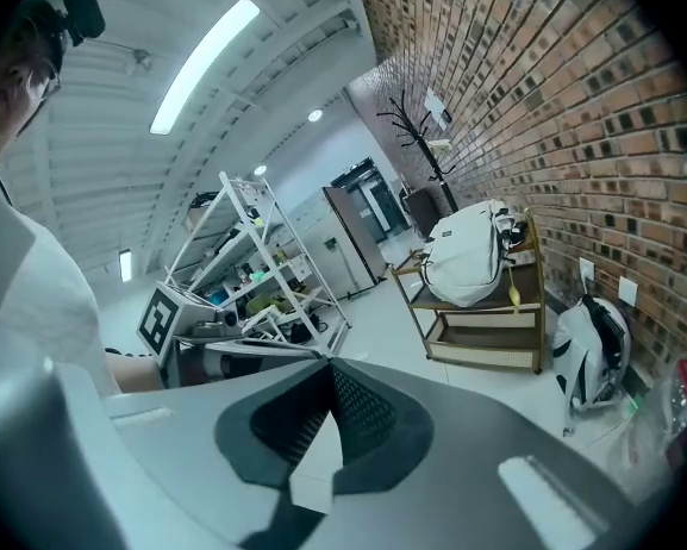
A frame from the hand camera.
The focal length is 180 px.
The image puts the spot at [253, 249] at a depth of 1.99 m.
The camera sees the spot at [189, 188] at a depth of 2.08 m.
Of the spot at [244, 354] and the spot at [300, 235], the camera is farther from the spot at [300, 235].
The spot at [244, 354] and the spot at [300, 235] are 3.09 m apart.
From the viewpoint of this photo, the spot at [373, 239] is 3.58 m away.
